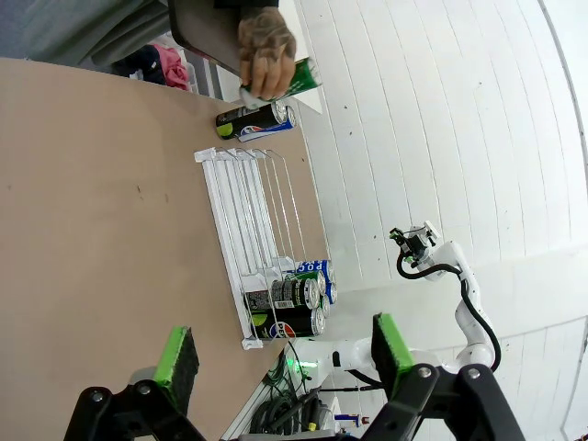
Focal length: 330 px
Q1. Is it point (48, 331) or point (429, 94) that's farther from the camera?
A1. point (429, 94)

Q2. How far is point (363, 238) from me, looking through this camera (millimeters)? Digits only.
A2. 2163

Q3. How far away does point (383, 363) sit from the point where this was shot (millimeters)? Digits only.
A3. 117

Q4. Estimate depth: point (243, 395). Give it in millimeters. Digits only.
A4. 570

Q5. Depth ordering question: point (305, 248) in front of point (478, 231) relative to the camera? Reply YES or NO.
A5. YES.

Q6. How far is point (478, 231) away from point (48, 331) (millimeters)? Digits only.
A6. 2215

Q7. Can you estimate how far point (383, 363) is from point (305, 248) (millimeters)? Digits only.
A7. 912

